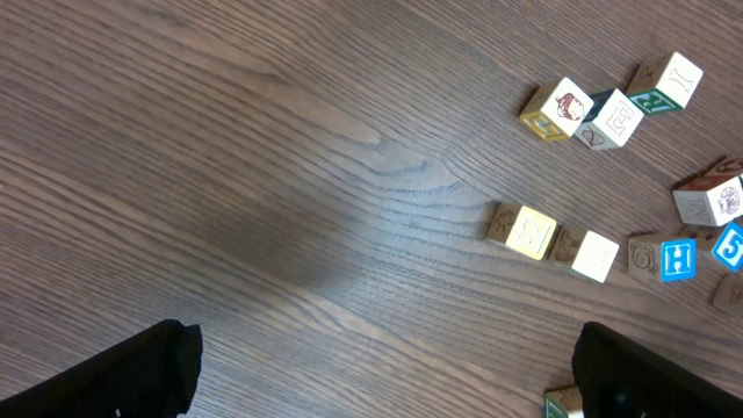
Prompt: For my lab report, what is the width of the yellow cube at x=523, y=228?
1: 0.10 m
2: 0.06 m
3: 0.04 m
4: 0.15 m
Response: 3

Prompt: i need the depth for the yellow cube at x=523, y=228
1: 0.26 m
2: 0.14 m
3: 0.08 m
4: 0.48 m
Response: 1

